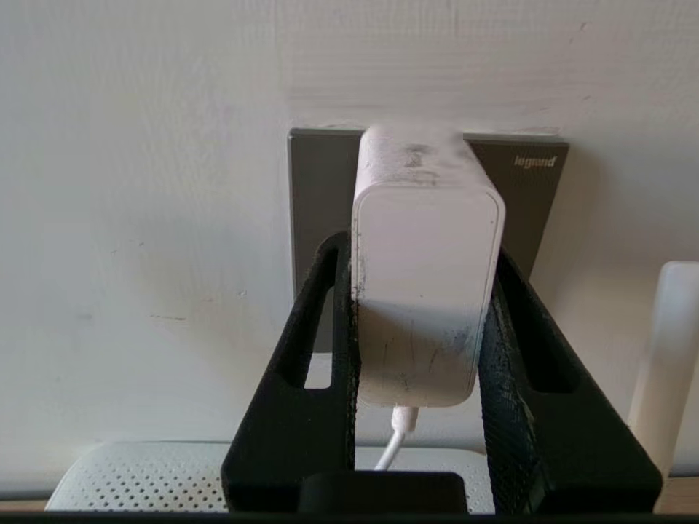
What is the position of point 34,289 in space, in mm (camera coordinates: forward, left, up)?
(183, 118, -10)

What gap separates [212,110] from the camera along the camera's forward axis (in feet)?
0.48

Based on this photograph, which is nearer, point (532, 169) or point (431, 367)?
point (431, 367)

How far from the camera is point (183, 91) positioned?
0.464 ft

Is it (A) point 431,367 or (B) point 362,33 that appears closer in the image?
(A) point 431,367

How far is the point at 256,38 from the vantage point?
13.6 centimetres

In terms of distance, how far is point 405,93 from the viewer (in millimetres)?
145

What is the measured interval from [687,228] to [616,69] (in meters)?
0.07

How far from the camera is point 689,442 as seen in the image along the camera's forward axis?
244mm

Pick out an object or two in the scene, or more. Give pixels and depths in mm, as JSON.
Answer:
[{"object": "adapter", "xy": [424, 291], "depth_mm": 96}, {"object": "dark grey wall socket", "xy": [320, 189], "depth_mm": 153}, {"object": "white router", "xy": [136, 477], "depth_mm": 219}]

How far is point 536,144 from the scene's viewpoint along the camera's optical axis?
0.482 feet

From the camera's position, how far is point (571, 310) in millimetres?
192

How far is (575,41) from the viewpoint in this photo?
141 mm

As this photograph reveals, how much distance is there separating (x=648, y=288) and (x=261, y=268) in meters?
0.15

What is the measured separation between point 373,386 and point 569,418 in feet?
0.16

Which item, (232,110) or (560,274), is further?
(560,274)

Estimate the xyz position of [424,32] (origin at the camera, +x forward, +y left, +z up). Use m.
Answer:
(0.138, -0.021, 0.066)

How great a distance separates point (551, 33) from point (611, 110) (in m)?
0.03
